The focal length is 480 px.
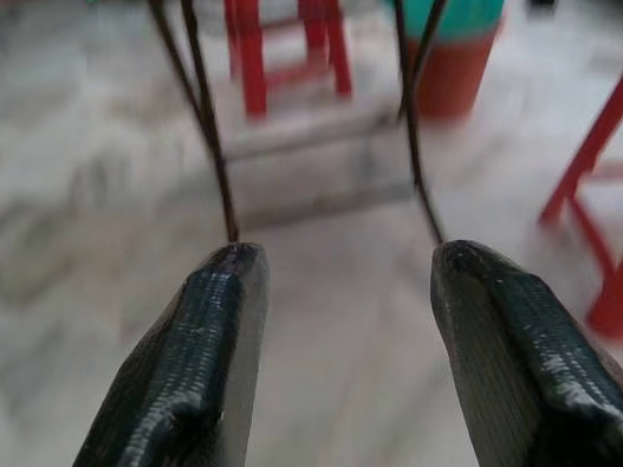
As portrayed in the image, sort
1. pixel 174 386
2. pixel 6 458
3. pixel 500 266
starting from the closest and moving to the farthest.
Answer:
pixel 174 386 < pixel 500 266 < pixel 6 458

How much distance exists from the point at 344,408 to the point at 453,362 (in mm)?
822

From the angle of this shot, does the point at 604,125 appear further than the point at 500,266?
Yes

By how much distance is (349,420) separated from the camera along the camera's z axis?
2.793ft

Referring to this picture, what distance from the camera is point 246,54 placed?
4.257 feet

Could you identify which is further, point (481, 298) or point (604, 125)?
point (604, 125)

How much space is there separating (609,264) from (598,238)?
0.052 metres

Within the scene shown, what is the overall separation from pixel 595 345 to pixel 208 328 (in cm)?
5.1

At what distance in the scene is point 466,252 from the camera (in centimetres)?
8.8

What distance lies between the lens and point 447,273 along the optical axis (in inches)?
3.66

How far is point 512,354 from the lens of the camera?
0.209ft

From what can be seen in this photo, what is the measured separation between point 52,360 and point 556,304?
3.482ft

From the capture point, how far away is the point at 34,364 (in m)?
0.945

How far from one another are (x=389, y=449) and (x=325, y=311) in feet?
0.917

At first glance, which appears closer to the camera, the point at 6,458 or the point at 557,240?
the point at 6,458

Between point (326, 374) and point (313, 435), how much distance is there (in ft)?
0.361

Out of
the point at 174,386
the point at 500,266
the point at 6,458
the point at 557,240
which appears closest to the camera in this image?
the point at 174,386

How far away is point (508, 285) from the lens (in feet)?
0.237

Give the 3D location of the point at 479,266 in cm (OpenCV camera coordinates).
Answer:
(2.8, 0.6, 8.0)

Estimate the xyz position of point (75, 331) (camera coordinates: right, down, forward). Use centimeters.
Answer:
(-48.4, 20.0, 98.7)

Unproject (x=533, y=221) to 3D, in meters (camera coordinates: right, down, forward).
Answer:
(0.512, -0.028, 1.095)

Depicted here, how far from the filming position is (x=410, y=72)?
0.890 m

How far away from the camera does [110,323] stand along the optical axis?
99.1 cm
